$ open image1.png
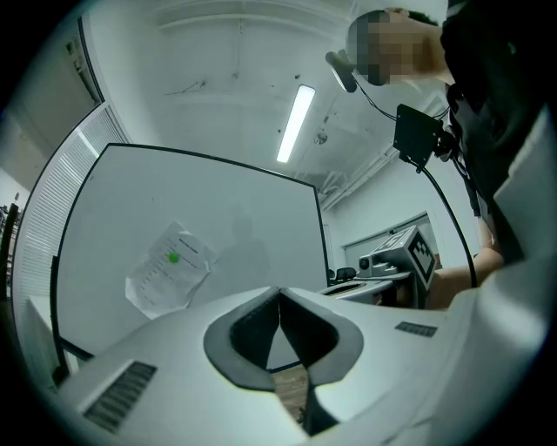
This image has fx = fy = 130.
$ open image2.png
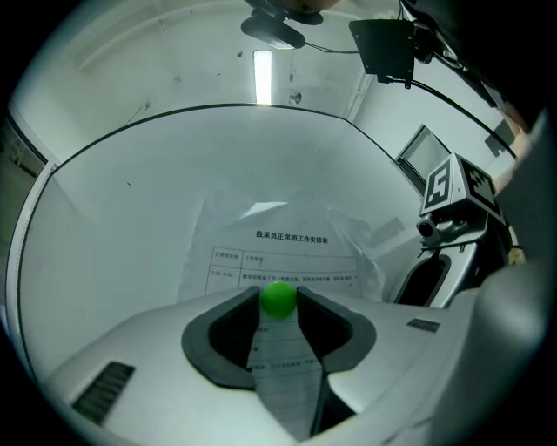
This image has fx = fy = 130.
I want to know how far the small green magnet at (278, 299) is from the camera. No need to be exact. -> 10 cm.
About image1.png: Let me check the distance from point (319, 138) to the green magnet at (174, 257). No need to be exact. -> 195 cm.
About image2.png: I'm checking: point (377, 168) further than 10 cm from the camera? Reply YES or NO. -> YES.
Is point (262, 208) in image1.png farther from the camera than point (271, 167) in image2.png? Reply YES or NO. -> YES.
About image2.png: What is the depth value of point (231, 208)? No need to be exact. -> 13 cm.
